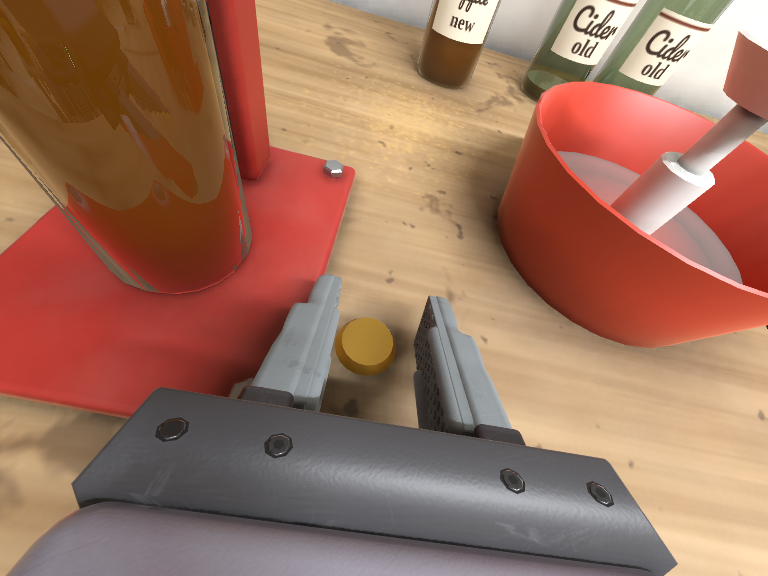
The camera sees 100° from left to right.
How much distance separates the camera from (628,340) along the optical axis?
7.66 inches

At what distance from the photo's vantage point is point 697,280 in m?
0.137

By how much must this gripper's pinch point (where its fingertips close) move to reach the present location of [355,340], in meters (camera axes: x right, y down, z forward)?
(-0.012, 0.015, 0.007)

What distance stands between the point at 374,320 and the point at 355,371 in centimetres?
2.8

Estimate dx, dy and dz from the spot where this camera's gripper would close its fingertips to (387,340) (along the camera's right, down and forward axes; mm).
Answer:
(4, 15, 10)

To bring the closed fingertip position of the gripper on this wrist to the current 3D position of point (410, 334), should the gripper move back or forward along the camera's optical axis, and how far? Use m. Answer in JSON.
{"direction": "forward", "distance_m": 0.021}

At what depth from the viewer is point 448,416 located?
0.285ft

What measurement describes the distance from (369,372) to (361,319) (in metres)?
0.027

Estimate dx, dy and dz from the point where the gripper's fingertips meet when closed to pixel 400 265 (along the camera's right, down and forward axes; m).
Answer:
(0.012, -0.025, 0.047)

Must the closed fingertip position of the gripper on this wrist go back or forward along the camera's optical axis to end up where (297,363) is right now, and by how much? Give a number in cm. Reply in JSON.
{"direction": "back", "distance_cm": 6.5}

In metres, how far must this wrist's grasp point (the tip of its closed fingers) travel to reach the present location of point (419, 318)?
0.036

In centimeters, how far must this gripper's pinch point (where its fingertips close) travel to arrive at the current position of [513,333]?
8.7

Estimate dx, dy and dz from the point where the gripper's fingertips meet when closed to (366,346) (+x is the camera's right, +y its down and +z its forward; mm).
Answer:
(-7, 18, 6)

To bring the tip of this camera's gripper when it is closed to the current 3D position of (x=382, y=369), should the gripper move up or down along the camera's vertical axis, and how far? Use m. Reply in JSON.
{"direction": "down", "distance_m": 0.029}

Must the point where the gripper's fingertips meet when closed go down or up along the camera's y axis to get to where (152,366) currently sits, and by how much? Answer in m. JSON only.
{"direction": "down", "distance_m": 0.020}

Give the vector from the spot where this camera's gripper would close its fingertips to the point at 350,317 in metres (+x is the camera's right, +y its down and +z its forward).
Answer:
(-0.016, 0.005, 0.020)

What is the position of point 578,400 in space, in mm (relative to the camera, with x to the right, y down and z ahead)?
(104, 60, 173)

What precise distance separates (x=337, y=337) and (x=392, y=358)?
0.098ft

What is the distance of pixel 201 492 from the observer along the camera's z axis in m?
0.047

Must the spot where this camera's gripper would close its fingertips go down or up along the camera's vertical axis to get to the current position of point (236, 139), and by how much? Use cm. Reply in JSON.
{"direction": "up", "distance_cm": 9.1}
